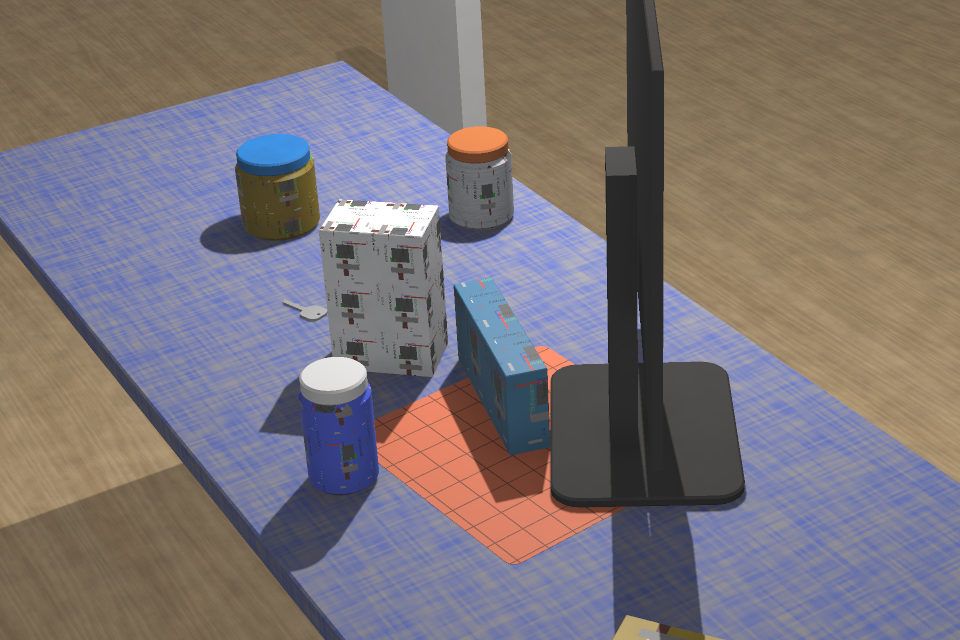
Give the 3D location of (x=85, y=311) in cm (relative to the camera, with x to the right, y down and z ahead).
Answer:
(-41.8, -0.9, 187.9)

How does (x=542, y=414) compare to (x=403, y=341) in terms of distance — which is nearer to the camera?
(x=542, y=414)

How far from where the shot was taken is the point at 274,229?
77.93 inches

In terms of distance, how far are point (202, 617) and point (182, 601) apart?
55mm

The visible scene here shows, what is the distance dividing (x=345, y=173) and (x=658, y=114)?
99.4 centimetres

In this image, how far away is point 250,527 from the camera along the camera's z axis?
1.54 m

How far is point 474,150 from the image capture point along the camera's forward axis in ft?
6.36

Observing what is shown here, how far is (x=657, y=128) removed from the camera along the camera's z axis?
1185mm

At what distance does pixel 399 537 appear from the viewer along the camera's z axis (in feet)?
4.98

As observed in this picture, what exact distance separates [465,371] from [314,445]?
236 millimetres

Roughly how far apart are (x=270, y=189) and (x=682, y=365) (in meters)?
0.53

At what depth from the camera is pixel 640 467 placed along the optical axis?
5.152 ft

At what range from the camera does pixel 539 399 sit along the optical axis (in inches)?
62.62

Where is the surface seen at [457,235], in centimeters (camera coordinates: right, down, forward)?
(-2.5, -9.5, 198.3)

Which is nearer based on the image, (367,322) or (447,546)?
(447,546)

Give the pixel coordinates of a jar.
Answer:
[479,178]

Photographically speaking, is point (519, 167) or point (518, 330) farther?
point (519, 167)

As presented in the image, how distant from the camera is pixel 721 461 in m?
1.57

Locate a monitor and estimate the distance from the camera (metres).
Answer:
(694,392), 1.669 metres
